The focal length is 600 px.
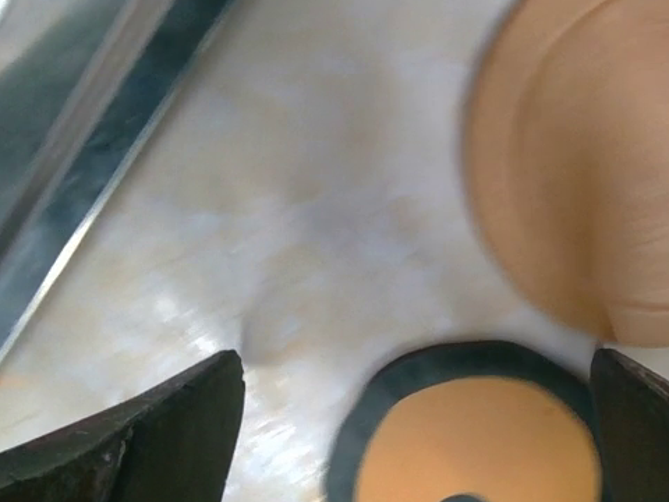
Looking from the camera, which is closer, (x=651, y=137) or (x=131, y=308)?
(x=651, y=137)

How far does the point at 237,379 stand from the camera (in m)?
0.146

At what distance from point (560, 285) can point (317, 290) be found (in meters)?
0.058

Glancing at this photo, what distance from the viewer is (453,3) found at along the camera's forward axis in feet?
0.402

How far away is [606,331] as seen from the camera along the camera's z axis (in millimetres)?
132

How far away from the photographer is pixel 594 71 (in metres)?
0.116

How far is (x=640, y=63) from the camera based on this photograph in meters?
0.113

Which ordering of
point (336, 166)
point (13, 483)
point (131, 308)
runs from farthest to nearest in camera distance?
point (131, 308)
point (336, 166)
point (13, 483)

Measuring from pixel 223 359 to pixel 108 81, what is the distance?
0.064 meters

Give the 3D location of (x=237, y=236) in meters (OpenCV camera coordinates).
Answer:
(-0.022, -0.003, 0.148)

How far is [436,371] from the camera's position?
149 mm

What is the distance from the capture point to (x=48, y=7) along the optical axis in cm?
13.9

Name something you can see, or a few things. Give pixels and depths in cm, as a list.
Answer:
- orange coaster (475, 484): 15.6 cm

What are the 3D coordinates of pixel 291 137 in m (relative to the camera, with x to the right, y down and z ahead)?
(-0.009, -0.025, 0.138)

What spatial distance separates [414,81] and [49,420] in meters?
0.134

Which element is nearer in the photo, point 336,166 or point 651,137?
point 651,137

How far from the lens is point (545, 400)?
14.5cm
